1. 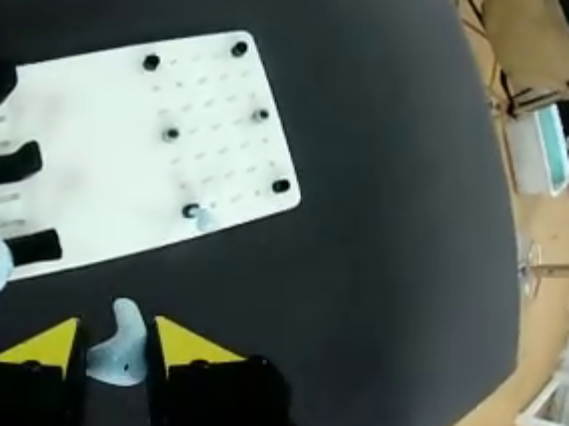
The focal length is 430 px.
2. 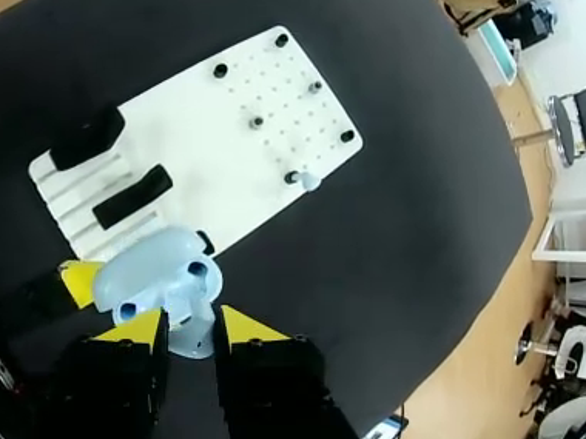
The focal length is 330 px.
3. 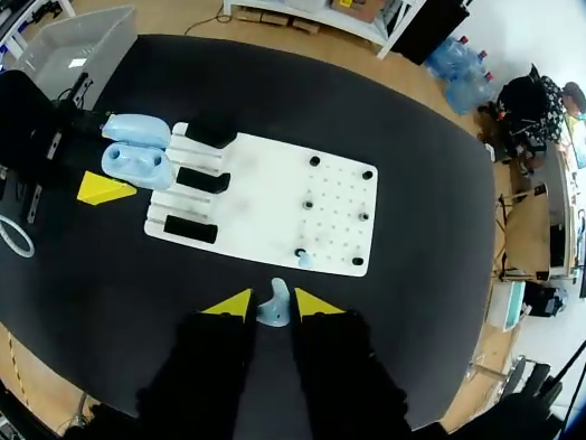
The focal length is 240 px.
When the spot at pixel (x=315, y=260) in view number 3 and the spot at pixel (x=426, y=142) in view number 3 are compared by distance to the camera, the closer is the spot at pixel (x=315, y=260) in view number 3.
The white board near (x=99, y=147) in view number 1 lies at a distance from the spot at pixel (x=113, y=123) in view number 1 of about 0.022 meters.
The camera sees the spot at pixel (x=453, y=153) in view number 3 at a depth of 0.387 meters.
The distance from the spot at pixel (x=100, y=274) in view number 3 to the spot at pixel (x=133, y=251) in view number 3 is 0.068 meters.
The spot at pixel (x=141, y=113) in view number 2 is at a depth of 0.251 meters.
